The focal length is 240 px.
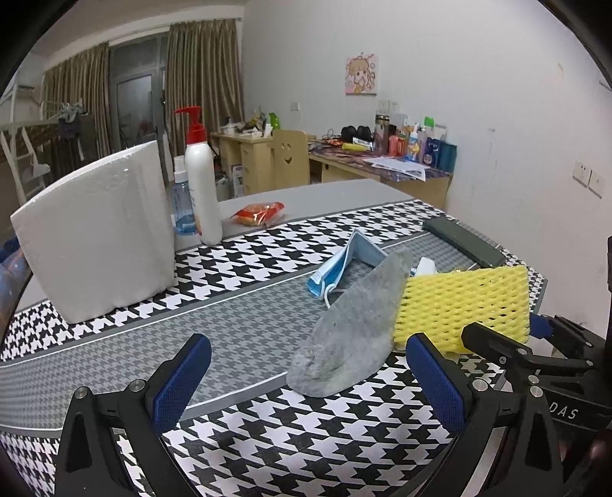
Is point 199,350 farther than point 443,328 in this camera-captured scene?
No

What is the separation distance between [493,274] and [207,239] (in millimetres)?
338

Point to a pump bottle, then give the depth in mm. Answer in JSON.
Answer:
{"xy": [203, 184], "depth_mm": 267}

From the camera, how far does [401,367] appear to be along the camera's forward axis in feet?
0.577

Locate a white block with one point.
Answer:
[100,229]

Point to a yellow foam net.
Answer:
(467, 302)

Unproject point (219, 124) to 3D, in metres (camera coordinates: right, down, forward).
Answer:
(-1.345, -2.165, 2.938)

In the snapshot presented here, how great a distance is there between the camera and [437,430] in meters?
0.125

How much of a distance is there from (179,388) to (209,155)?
27.7 cm

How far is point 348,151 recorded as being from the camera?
1.024 m

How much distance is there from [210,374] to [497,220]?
120.2cm

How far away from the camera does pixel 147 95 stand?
217.2 cm

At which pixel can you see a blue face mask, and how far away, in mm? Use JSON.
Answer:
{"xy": [337, 268], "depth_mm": 246}

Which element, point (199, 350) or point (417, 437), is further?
point (417, 437)

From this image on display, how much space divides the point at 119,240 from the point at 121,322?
0.093 m

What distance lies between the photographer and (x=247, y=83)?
2.586m

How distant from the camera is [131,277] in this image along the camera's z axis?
201 mm

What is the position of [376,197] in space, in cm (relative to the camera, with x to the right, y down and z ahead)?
(15.7, -15.9, 50.8)

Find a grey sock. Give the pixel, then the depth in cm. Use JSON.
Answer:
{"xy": [356, 325], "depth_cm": 19.8}

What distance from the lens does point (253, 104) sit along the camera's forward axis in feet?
8.694

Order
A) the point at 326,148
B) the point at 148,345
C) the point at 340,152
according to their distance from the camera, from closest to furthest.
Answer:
1. the point at 148,345
2. the point at 340,152
3. the point at 326,148

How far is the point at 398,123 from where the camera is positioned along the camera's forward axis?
1051 mm

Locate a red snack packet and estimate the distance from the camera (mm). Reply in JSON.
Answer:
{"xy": [260, 214], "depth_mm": 359}
